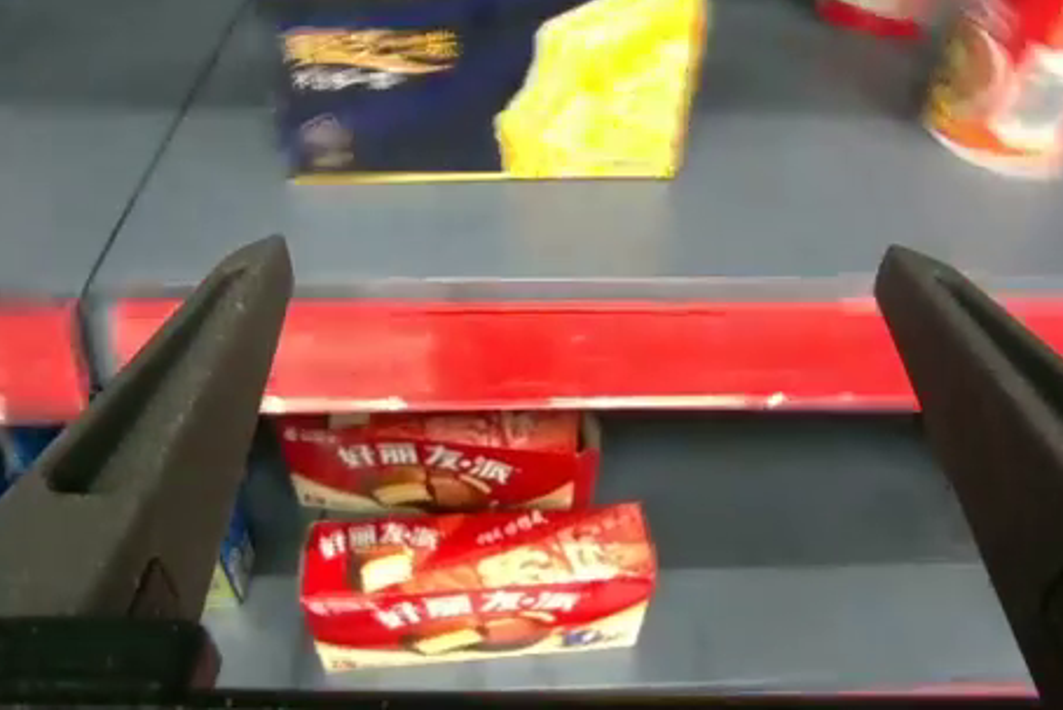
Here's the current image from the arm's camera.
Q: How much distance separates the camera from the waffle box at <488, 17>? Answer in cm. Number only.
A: 29.9
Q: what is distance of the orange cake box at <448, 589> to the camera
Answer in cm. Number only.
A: 51.9
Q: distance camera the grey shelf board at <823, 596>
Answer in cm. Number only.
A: 63.0
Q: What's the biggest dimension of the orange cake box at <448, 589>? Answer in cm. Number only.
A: 23.8
